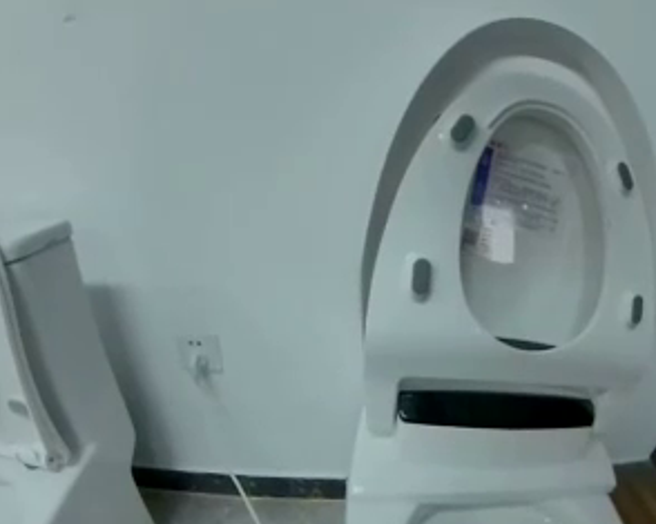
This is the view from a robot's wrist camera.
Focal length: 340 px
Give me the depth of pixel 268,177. 53 centimeters
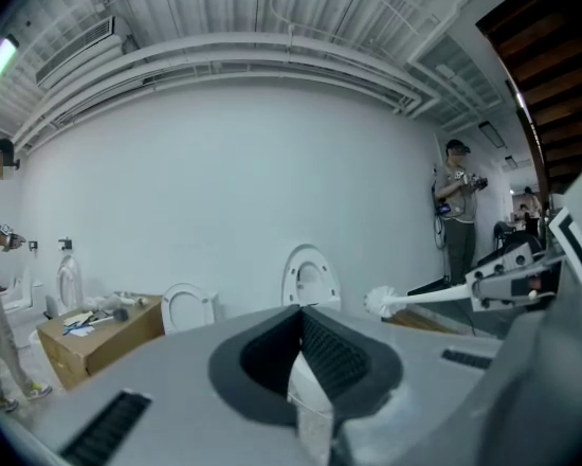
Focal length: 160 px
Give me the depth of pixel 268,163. 119 centimeters
